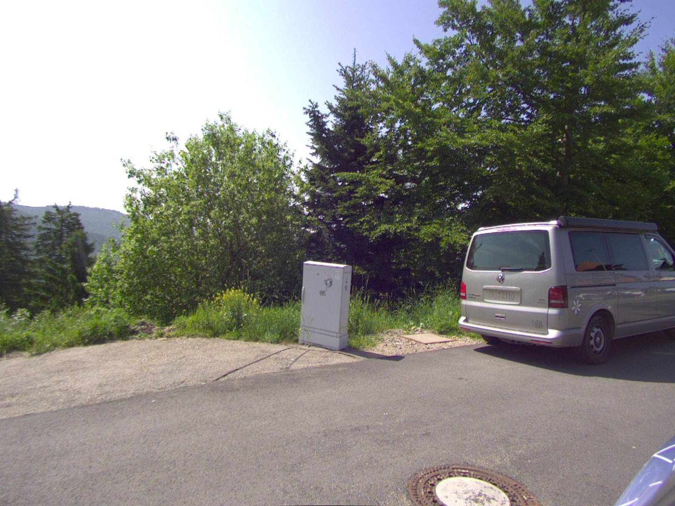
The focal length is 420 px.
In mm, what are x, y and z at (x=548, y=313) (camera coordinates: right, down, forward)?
(2816, 774, 5640)

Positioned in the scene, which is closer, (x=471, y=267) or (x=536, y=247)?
(x=536, y=247)

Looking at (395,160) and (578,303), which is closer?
(578,303)

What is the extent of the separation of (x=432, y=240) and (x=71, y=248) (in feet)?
90.8

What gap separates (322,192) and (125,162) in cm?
618

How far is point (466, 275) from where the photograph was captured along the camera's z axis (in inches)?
268

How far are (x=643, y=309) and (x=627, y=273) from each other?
687 millimetres

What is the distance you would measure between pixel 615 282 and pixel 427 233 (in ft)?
14.9

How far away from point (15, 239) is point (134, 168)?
50.0 meters

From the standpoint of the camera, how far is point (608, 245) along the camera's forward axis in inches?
242

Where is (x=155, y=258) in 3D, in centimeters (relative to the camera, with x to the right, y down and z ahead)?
(-513, 16, 1174)

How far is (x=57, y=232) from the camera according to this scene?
52.5m

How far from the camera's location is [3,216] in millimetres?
49568

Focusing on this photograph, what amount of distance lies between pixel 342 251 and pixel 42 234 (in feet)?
165

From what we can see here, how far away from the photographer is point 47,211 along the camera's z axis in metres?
51.4

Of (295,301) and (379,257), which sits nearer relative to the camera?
(295,301)

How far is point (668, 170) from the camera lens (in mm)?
14324

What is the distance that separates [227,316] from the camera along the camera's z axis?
7.87 metres

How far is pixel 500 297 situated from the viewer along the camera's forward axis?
6328mm

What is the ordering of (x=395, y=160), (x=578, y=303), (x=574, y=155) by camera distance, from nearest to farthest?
(x=578, y=303)
(x=574, y=155)
(x=395, y=160)

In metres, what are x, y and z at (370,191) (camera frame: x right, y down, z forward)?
(0.98, -1.75, 12.38)

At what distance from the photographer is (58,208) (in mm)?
51467

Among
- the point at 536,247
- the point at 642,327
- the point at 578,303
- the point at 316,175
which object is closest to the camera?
the point at 578,303
